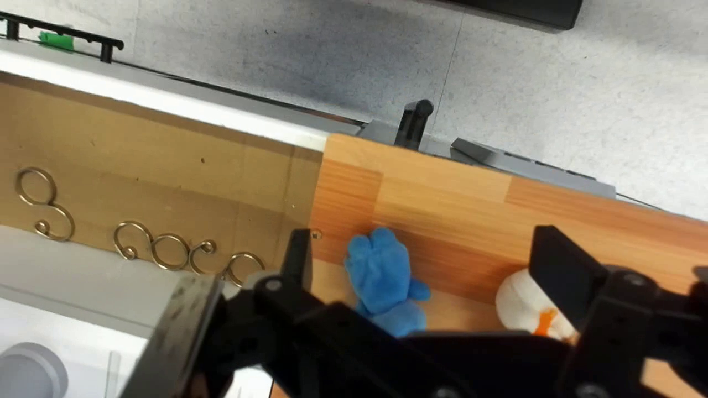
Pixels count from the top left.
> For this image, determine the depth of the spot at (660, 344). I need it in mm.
108 mm
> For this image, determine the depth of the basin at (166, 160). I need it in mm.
341 mm
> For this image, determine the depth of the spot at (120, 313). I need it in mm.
291 mm
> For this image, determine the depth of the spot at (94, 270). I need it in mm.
340 mm
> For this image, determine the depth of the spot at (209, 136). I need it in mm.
330 mm
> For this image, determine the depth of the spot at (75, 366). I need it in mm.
279 mm
